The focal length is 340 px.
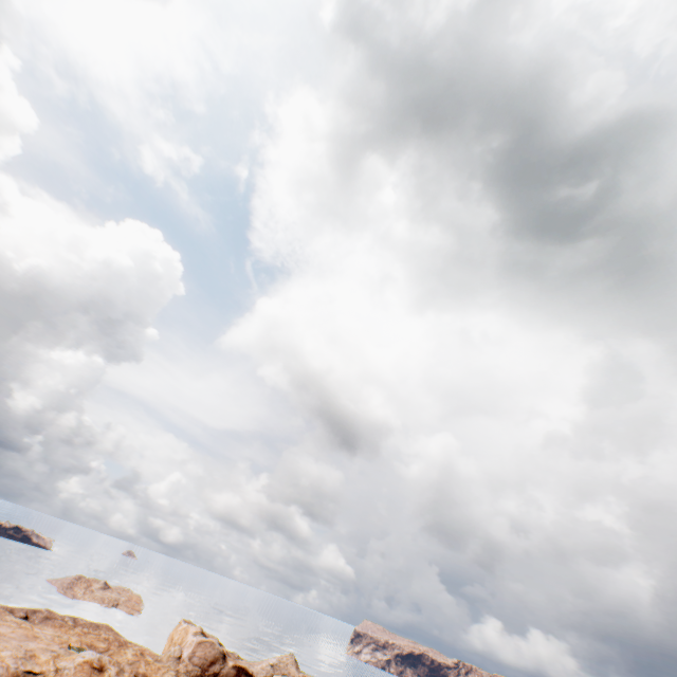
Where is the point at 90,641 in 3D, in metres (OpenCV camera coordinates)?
(-36.00, 43.98, 49.12)

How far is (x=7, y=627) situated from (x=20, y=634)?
1615 mm

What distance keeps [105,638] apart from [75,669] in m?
29.4

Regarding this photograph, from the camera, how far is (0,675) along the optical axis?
1057 inches

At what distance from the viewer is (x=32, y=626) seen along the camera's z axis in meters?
38.6

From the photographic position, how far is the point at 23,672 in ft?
94.0

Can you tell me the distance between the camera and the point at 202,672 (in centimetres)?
5275

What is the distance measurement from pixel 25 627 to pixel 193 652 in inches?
1083

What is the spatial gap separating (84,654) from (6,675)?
7057 mm

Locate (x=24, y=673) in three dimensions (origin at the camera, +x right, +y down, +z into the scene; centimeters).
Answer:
(-2654, 2833, 2864)

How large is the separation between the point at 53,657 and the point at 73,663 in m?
2.44

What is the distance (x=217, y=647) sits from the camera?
56094 mm

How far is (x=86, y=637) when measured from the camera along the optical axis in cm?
4959

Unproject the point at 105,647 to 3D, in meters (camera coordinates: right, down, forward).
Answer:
(-34.39, 45.62, 49.91)

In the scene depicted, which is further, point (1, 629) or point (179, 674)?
point (179, 674)

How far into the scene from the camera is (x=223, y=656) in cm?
5572

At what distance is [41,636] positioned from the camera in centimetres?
3672

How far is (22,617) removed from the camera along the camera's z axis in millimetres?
45344

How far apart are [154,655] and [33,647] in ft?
104
